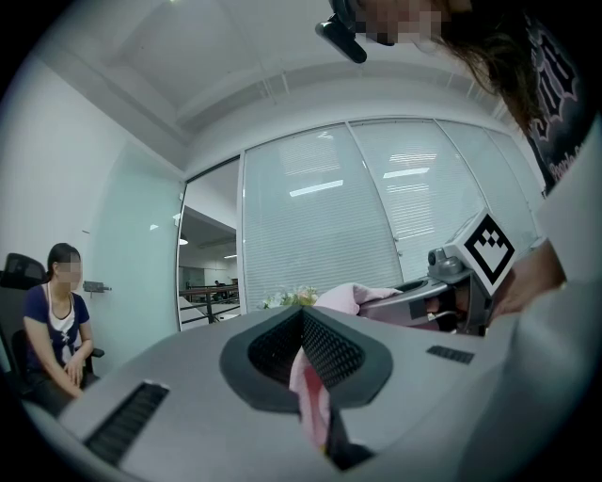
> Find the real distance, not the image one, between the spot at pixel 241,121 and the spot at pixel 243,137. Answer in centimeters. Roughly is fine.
46 cm
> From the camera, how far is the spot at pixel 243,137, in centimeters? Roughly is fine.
144 cm
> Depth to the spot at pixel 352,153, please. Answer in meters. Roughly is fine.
1.08 m
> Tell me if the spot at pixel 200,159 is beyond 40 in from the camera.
yep
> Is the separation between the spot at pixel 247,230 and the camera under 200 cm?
yep
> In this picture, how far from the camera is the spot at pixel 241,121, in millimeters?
1569 mm
